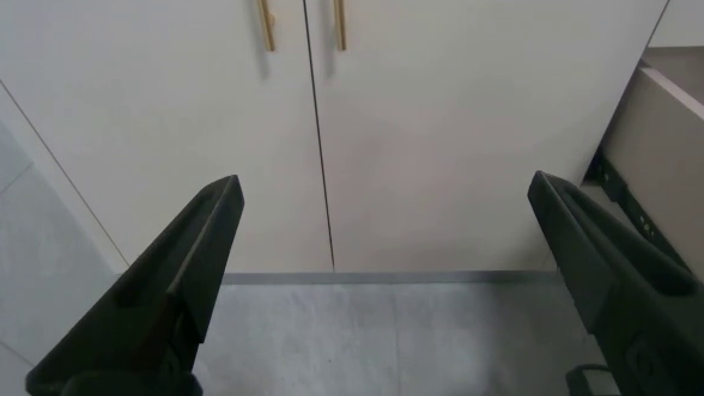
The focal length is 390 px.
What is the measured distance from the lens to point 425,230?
2.201 feet

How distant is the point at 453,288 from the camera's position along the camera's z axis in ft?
2.706

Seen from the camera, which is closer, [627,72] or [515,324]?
[627,72]

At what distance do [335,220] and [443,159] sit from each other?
20.3cm

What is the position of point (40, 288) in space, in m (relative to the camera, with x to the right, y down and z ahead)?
(-0.466, 0.136, 0.584)

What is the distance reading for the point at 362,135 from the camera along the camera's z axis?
535mm

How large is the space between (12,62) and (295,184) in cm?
36.5

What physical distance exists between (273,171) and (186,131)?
128 mm

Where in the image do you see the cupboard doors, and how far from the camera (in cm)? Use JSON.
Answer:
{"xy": [319, 103], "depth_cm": 50.1}

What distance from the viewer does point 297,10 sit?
1.385 feet

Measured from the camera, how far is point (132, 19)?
428 millimetres

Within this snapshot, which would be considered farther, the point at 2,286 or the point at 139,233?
the point at 139,233

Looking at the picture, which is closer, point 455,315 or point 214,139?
point 214,139

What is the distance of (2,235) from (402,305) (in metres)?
0.657

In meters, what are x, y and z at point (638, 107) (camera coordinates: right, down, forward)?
(0.375, -0.119, 0.501)

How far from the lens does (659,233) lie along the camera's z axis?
47.3cm

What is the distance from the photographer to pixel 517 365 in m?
0.699

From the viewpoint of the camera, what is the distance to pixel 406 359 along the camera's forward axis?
2.352ft
